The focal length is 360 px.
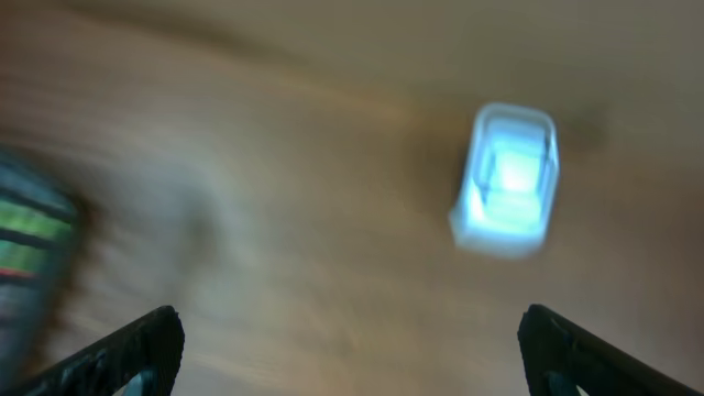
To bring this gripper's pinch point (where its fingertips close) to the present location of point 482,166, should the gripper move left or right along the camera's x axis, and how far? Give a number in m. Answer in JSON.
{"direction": "right", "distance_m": 0.143}

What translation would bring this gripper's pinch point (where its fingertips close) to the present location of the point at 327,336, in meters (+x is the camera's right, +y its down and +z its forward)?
(-0.027, 0.119, 0.303)

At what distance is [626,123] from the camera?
1.365 ft

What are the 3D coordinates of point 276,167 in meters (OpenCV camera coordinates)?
(-0.098, -0.040, 0.460)

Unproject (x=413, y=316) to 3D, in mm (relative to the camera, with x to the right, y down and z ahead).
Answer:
(70, 135, 412)

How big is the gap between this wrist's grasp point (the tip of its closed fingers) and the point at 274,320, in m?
0.332

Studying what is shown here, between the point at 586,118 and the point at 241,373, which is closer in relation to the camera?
the point at 241,373

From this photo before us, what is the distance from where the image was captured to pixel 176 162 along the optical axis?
45.3cm

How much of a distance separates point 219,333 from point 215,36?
1.223ft

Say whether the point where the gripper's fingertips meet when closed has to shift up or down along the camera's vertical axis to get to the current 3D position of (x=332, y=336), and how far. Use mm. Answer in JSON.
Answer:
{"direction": "down", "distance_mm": 119}

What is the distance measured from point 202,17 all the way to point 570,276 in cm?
56.0

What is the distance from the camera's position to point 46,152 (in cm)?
44.4

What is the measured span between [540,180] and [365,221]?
0.670 ft

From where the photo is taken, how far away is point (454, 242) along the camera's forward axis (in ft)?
1.459

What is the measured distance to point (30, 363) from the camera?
0.366m

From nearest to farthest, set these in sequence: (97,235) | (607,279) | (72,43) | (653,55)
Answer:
(653,55)
(97,235)
(607,279)
(72,43)

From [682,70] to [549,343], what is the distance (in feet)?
1.306

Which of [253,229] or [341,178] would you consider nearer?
[253,229]

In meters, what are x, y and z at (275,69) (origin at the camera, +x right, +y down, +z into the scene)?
(-0.108, -0.182, 0.500)

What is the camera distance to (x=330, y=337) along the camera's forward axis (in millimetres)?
398

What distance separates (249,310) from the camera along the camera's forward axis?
40.1 cm

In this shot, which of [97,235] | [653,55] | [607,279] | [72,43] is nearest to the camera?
[653,55]

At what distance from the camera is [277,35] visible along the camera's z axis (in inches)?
17.24

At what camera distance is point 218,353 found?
1.257ft

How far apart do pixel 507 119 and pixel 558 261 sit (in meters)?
0.190

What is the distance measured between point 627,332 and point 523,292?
5.21 inches

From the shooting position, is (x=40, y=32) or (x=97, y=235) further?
(x=40, y=32)
